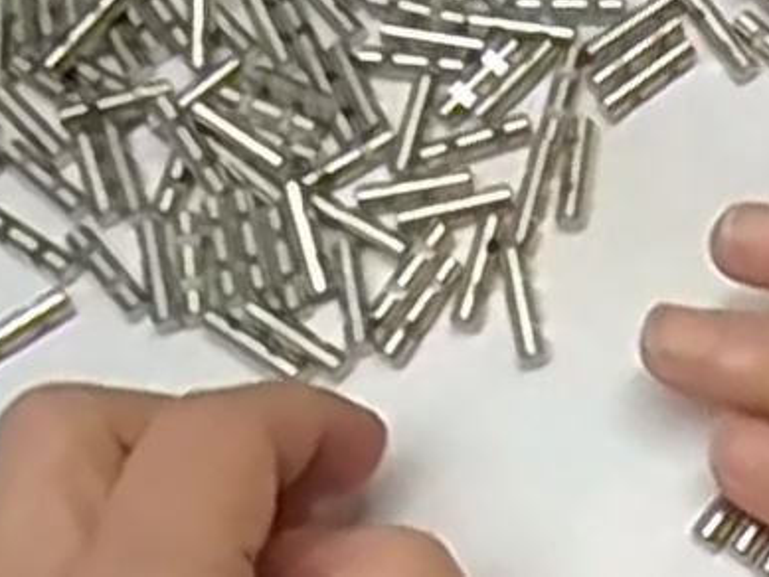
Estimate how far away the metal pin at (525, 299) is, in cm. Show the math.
Opposite edges: (510, 245), (535, 367)
Physical size ≈ 2.0 cm
Apparent size = √((535 - 510)² + (367 - 245)²) = 125 px
Focal length ≈ 1500 px
Depth = focal length × physical size / apparent size = 1500 × 2.0 / 125 = 24.0 cm
